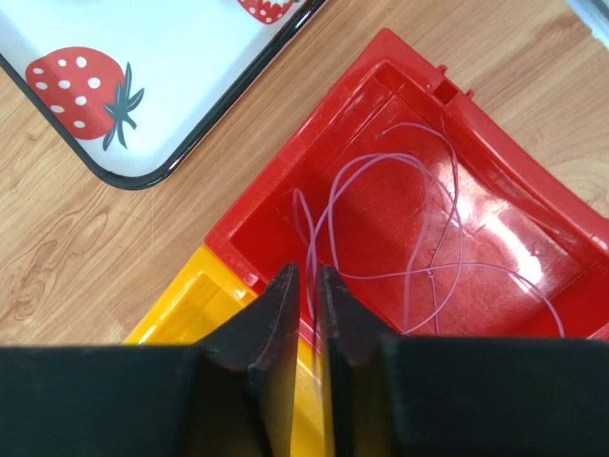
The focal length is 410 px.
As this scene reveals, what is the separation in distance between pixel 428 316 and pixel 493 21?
0.166m

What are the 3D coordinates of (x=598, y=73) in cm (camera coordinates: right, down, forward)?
(15.0, -7.9, 20.5)

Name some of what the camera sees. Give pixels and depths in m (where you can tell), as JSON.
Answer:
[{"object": "red bin", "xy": [528, 157], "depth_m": 0.150}, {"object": "whitish cable", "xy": [418, 242]}]

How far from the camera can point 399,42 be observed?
15.5 centimetres

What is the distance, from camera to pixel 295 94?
0.805 ft

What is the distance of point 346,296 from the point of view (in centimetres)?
10.9

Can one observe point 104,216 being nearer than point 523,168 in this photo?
No

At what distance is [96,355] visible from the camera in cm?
3.4

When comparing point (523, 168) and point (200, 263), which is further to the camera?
point (200, 263)

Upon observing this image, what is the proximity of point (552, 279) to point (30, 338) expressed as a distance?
14.94 inches

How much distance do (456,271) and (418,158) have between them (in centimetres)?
6.8

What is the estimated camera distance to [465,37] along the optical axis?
0.217m

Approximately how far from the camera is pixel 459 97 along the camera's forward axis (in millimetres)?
152

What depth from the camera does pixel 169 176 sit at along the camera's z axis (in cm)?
27.6

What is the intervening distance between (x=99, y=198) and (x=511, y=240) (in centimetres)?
27.2

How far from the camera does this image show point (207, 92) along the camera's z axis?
25.6cm

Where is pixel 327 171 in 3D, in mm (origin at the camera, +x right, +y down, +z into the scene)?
(14, -34, 241)

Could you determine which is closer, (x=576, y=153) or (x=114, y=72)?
(x=576, y=153)
